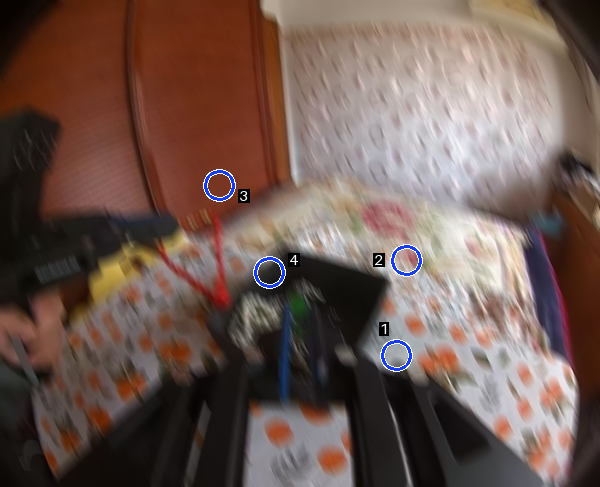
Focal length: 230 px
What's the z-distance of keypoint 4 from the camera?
0.248 m

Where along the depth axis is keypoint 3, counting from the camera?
1.016 m

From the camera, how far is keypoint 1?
0.195 m

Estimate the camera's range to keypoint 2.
0.726 m

